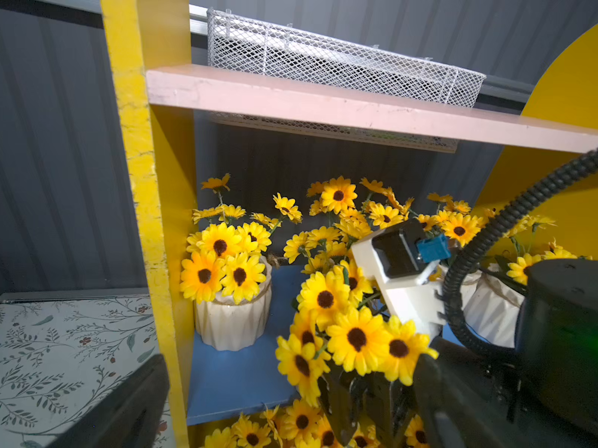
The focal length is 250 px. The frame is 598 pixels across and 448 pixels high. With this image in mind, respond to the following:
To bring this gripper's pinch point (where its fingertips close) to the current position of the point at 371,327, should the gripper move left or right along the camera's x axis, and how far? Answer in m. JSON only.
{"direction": "right", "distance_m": 0.045}

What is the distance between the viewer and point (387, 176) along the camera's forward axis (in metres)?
0.56

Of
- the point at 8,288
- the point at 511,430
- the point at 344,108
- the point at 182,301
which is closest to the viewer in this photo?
the point at 511,430

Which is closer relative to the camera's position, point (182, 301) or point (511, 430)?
point (511, 430)

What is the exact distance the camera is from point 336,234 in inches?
10.48

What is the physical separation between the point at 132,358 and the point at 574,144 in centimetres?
57.5

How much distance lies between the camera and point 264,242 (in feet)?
0.84

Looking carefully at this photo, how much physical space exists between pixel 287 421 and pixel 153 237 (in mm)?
193

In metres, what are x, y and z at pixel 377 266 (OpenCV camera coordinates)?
(0.050, 0.025, 0.163)

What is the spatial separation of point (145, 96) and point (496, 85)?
624 mm

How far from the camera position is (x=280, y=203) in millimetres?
267

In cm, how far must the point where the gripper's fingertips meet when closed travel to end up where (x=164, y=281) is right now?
9.8

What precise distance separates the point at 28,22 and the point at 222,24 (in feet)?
0.86

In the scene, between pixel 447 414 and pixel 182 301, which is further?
pixel 182 301

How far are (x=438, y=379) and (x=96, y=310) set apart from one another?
57.7 centimetres

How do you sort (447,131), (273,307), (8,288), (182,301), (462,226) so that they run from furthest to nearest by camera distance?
(8,288), (273,307), (462,226), (182,301), (447,131)

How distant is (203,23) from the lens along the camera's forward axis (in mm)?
348

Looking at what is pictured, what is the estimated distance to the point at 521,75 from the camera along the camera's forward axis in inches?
20.47

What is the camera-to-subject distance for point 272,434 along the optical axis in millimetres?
226

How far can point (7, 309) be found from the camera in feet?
1.40

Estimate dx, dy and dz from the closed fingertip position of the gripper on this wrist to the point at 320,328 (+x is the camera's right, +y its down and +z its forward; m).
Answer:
(0.017, 0.012, 0.065)

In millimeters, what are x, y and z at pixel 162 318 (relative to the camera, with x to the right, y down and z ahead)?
(-91, 59, 163)

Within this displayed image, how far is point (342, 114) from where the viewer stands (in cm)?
13.1

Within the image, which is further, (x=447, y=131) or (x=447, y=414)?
(x=447, y=131)

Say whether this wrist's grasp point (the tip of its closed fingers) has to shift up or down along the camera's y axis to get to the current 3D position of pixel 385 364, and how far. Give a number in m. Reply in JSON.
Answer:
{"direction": "down", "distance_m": 0.021}

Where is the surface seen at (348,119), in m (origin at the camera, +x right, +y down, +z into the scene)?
(0.026, -0.051, 0.133)

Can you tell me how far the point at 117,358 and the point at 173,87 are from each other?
1.495 feet
